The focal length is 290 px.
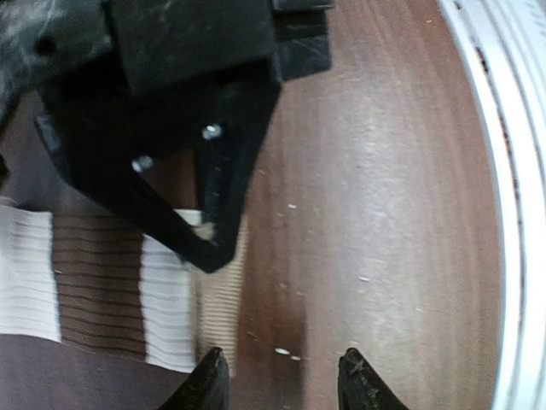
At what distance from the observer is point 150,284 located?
0.127 meters

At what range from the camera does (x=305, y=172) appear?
13.3cm

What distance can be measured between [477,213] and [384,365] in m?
0.093

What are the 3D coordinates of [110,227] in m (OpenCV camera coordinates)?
(-0.088, 0.007, 0.131)

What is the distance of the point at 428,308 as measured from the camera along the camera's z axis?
126mm

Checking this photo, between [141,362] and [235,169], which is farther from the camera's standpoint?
[141,362]

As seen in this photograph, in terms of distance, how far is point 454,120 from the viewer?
0.135 meters

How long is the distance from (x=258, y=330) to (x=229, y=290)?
0.023 m

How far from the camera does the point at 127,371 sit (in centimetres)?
12.4

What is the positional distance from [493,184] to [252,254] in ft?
0.450

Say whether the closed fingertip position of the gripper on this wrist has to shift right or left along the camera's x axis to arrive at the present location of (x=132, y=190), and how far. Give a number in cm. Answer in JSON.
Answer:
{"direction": "left", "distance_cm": 4.0}

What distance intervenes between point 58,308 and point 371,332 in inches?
6.83

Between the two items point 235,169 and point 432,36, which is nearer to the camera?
point 235,169

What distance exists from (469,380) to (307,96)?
0.596 ft

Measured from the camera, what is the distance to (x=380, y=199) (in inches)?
5.16

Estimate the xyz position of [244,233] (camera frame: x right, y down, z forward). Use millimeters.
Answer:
(-16, 9, 131)

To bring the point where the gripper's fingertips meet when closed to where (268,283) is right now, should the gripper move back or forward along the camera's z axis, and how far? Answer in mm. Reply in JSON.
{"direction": "forward", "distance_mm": 35}

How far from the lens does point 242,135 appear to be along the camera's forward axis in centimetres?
8.5

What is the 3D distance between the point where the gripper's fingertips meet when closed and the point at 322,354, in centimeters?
3.9

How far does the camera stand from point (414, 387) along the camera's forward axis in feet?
0.399

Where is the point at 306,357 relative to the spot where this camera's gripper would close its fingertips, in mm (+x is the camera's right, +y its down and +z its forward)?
(11, 15, 32)

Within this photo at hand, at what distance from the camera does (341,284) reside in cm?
12.8

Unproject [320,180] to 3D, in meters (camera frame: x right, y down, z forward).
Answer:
(0.019, -0.015, 0.132)
